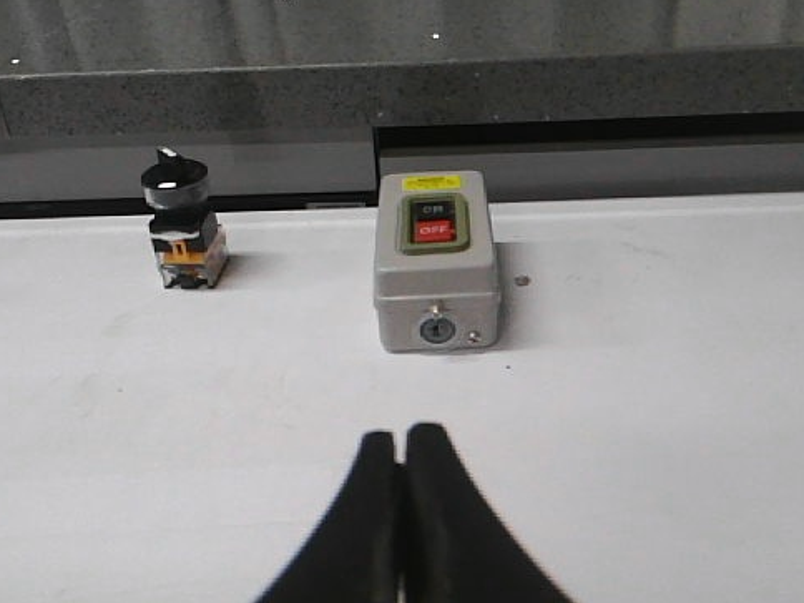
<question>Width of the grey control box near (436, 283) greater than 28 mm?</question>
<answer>Yes</answer>
